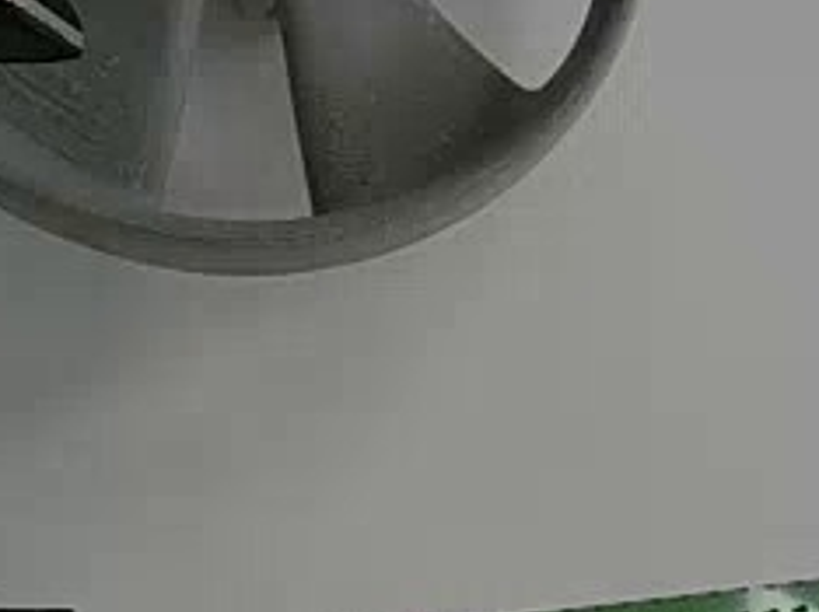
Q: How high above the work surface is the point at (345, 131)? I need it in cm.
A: 7.9
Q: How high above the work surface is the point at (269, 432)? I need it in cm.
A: 0.0
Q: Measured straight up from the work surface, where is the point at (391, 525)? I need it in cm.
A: 0.0
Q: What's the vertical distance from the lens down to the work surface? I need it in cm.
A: 33.6
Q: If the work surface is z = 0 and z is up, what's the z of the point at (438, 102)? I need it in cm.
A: 7.5
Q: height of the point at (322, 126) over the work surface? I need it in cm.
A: 7.8
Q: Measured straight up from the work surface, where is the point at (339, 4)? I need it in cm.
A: 8.9
